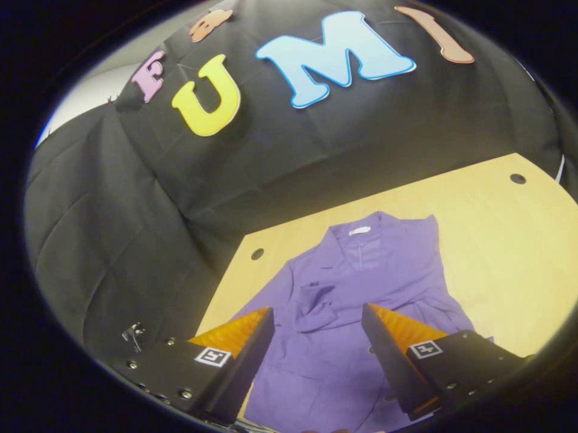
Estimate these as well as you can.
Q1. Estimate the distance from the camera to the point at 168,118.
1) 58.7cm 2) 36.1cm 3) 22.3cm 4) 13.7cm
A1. 1

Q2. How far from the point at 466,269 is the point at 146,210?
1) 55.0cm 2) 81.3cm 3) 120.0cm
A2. 3

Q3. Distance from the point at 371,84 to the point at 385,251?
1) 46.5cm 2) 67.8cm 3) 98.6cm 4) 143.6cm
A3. 1

